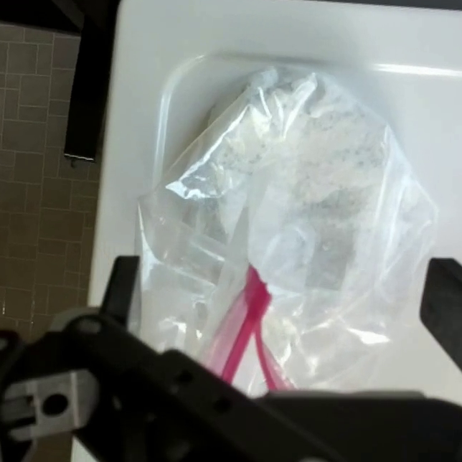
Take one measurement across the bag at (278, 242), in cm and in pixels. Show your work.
Physical size ≈ 17.1 cm
Edges: (177, 159), (387, 332)
Size in pixels = √((387 - 177)² + (332 - 159)²) = 272 px
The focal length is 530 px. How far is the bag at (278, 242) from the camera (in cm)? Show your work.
Distance = focal length × physical size / size in pixels = 530 × 17.1 / 272 = 33.3 cm
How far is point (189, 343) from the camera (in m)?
0.343
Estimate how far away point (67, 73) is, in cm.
125.1
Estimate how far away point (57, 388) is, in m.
0.112
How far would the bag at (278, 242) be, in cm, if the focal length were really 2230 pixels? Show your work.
Distance = focal length × physical size / size in pixels = 2230 × 17.1 / 272 = 140.2 cm
